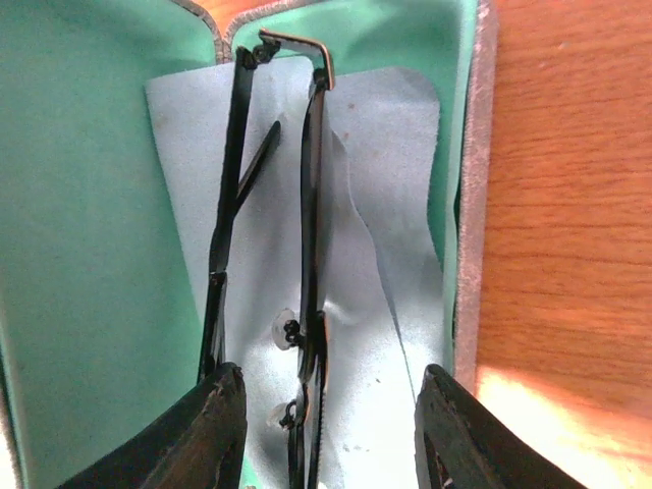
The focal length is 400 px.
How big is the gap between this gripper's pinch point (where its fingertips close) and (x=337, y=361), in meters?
0.024

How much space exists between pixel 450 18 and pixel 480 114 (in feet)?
0.074

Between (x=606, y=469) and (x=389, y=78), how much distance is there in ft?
0.347

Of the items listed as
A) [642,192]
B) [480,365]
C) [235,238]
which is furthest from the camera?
[235,238]

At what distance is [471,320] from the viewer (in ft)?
0.316

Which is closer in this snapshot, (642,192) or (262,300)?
(642,192)

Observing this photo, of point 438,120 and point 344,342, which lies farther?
point 344,342

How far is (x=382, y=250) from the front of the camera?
0.351ft

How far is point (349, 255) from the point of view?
0.111 metres

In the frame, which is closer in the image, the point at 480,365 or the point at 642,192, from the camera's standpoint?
the point at 642,192

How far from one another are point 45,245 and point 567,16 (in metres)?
0.121

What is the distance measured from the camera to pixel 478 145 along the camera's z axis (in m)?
0.087

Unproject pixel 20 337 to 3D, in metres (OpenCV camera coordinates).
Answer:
(-0.063, 0.020, 0.082)

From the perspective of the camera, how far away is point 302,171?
110mm

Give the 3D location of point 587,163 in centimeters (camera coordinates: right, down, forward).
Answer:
(5.5, -1.7, 8.3)

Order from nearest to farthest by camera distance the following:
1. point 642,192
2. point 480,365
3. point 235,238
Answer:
point 642,192
point 480,365
point 235,238

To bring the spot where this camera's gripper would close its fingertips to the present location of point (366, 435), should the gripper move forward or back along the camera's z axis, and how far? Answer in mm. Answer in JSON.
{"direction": "forward", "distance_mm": 25}

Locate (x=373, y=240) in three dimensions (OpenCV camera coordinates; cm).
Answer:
(1.3, 0.0, 10.7)

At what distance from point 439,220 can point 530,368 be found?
42 mm

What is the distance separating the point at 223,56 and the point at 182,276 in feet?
0.226

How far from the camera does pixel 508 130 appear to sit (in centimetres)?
8.9

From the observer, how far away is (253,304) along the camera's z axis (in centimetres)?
12.5

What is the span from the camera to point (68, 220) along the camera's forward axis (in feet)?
0.306

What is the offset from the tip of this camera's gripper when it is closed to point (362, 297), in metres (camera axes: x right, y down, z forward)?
(0.009, -0.017, 0.016)

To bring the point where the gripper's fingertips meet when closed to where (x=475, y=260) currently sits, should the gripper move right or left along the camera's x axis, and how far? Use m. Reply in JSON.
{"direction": "right", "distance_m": 0.034}

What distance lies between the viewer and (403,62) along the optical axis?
9.7cm

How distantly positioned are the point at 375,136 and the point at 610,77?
5.0 cm
